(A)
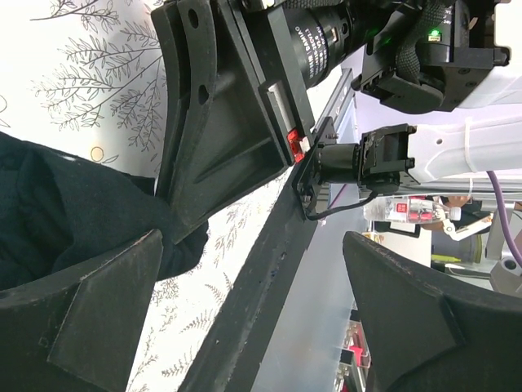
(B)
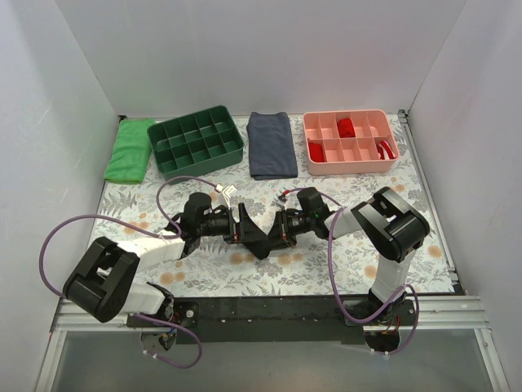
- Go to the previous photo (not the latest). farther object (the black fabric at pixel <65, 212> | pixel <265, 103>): Pixel <265, 103>.
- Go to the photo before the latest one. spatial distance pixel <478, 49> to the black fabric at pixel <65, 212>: 0.255 meters.
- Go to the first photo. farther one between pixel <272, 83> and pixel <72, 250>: Pixel <272, 83>.
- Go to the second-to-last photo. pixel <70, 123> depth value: 0.167 meters.
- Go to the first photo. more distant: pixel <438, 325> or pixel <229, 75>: Pixel <229, 75>.
